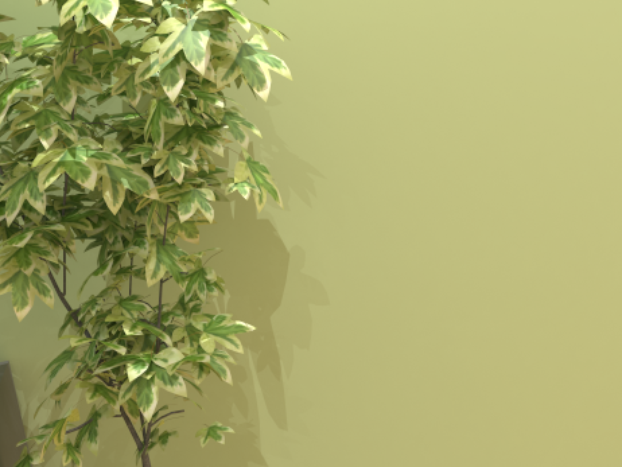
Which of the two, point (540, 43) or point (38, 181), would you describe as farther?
point (540, 43)

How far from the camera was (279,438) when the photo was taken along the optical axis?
2.66 metres

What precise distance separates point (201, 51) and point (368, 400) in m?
1.06

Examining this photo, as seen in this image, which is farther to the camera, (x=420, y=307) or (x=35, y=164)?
(x=420, y=307)

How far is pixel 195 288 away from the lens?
2121 millimetres

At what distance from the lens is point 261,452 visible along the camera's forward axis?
266cm

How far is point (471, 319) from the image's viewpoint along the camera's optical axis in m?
2.68

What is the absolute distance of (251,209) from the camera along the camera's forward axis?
2570 millimetres

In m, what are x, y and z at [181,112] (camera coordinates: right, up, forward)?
(-0.22, 0.20, 2.02)

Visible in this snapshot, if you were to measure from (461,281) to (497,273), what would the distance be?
0.09 metres

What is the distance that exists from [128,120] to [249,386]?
2.39 feet

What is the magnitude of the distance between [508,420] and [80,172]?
4.17ft

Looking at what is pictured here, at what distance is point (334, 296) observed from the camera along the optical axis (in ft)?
8.62

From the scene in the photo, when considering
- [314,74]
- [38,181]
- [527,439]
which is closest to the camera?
[38,181]

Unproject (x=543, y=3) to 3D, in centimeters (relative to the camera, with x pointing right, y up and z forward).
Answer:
(51, 50, 259)

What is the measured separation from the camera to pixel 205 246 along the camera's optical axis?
2570 millimetres

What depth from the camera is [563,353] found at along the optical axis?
2728 mm

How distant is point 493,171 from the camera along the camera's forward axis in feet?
8.65

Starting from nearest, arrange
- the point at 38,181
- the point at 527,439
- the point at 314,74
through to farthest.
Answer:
the point at 38,181 < the point at 314,74 < the point at 527,439

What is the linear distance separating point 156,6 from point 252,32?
51 centimetres

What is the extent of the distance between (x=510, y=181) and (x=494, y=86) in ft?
0.70

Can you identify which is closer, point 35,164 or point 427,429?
point 35,164

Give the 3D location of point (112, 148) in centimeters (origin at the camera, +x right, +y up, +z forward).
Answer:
(-34, 14, 206)
